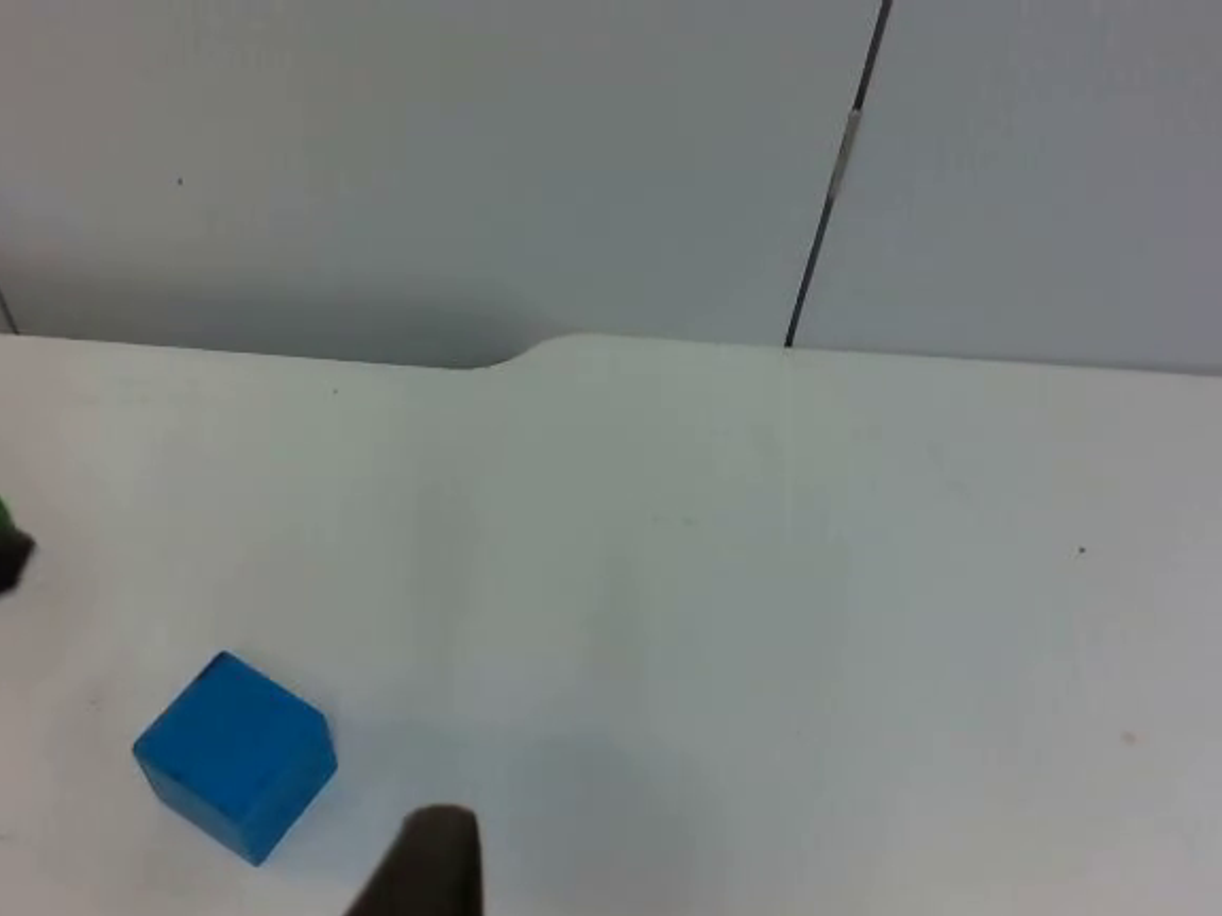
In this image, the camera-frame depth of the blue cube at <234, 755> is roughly 18 in.
